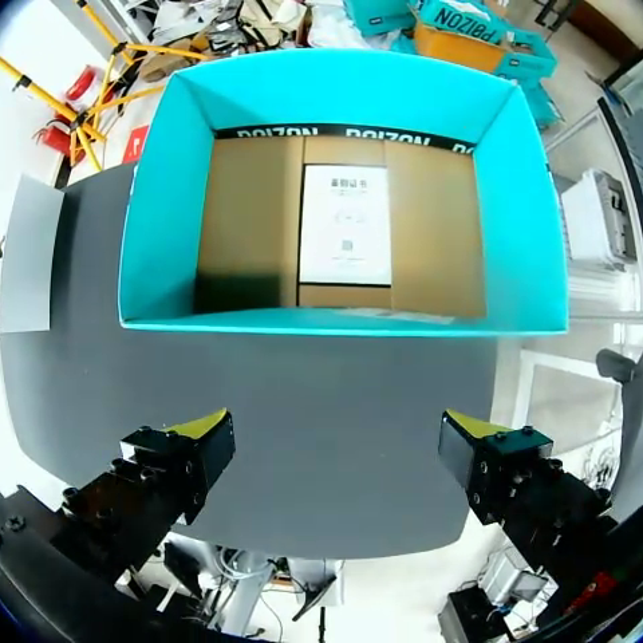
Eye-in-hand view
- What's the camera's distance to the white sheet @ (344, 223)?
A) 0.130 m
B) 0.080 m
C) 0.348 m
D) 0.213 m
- C)
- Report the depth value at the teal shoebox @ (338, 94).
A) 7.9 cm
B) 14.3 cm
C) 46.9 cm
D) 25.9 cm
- D)
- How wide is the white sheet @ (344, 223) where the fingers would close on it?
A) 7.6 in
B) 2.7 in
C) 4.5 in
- C)
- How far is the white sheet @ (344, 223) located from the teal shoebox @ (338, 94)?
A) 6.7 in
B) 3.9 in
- A)
